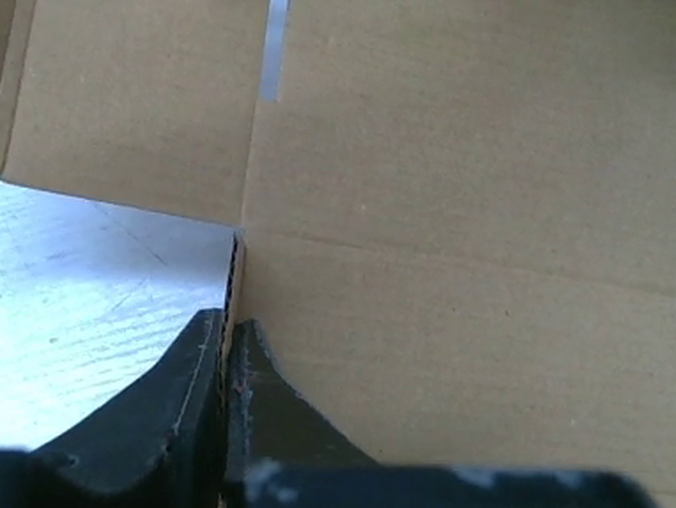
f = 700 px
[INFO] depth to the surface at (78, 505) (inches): 1.6
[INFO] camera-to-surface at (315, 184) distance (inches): 6.9
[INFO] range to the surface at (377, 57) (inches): 7.2
